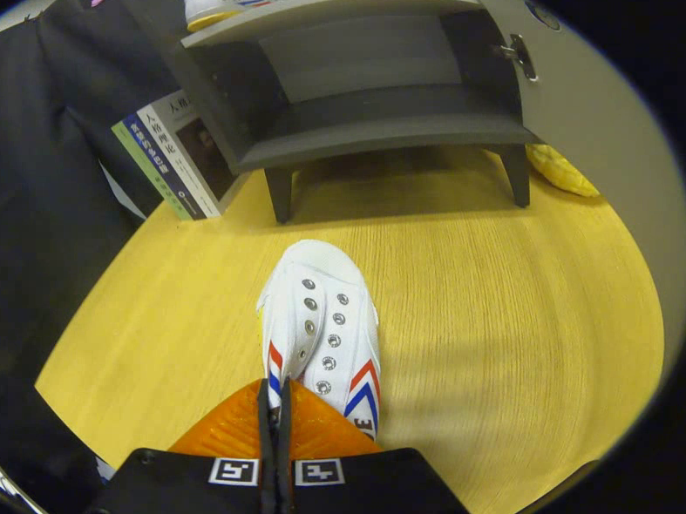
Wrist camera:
distance from camera to point [218, 447] (centimeters)	6.9
more distant of point [117, 461] / point [412, 466]	point [117, 461]
point [397, 462] / point [329, 442] distance (centimeters)	2.9
point [364, 456] depth (centimeters)	6.6
distance from camera to point [248, 453] (centimeters)	6.9
point [117, 461] / point [412, 466] distance (centimeters)	31.6
point [329, 442] depth from viewpoint (centimeters)	8.2
point [397, 462] distance from lens (centimeters)	6.3
